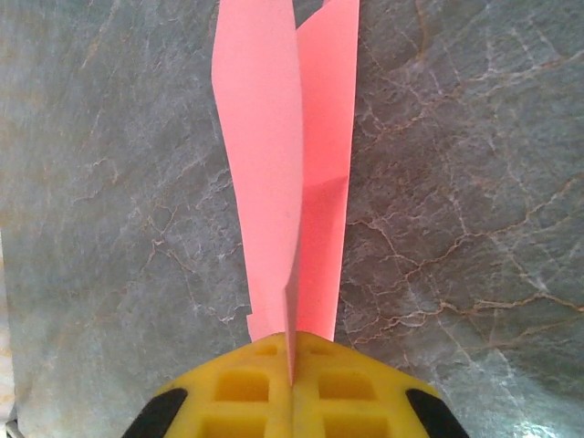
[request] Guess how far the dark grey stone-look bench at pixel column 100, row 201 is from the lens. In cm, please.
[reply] About 27.0 cm.
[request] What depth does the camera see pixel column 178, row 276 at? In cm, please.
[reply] About 20.4 cm.
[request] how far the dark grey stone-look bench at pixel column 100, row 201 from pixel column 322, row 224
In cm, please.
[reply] About 21.1 cm.
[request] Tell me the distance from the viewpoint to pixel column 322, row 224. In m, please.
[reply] About 0.132 m.
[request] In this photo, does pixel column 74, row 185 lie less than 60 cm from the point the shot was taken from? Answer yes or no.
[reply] Yes.
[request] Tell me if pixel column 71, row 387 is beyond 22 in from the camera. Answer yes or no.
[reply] No.
